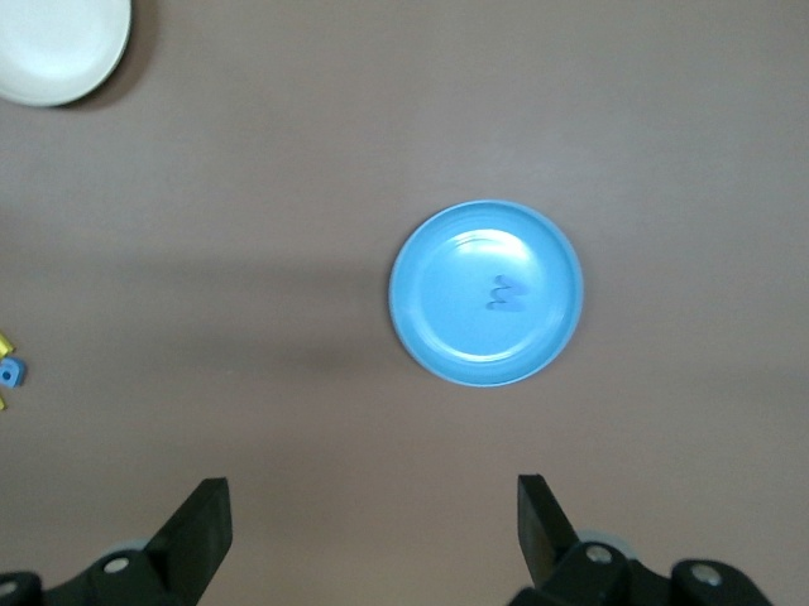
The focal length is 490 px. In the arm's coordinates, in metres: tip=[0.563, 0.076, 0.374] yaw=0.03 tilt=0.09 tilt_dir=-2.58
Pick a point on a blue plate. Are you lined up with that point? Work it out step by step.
Blue plate: pixel (487, 293)
Going straight down, the gripper lands at: (419, 305)
Offset right in the picture ≈ 0.073 m
Offset up in the picture ≈ 0.013 m
Picture right, in the arm's axes = (cos(yaw), sin(yaw)) = (cos(0.03), sin(0.03)) = (1.000, 0.030)
Picture up, in the arm's axes = (-sin(yaw), cos(yaw)) = (-0.030, 1.000)
Move = offset right × picture right + offset up × picture up = 0.073 × (1.000, 0.030) + 0.013 × (-0.030, 1.000) = (0.073, 0.015) m
New position = tip + move = (0.563, 0.076) + (0.073, 0.015) = (0.636, 0.091) m
Length of the move = √(0.073² + 0.015²) = 0.075 m
Lined up (within 0.02 m)? 0.075 ≥ 0.02, so no
